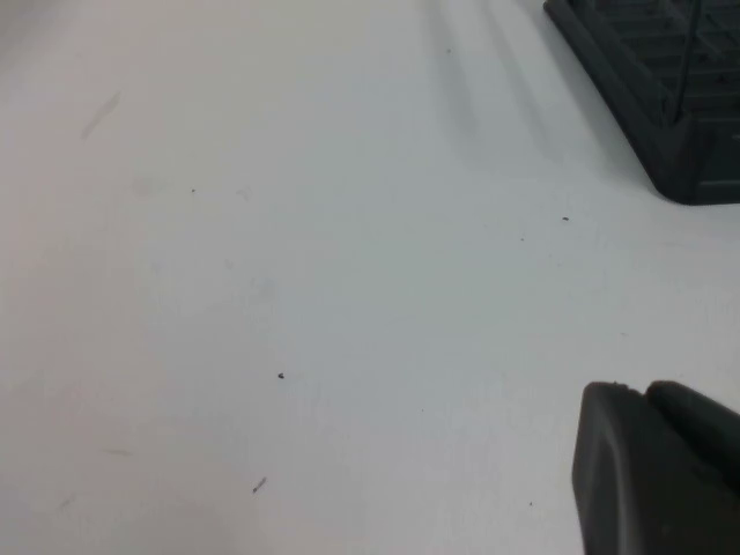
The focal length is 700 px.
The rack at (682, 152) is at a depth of 290 mm.
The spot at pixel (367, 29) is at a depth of 499 mm.
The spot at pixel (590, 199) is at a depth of 310 mm.
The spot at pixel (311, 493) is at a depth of 213 mm.
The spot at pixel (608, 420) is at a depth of 101 mm.
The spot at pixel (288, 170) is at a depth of 358 mm.
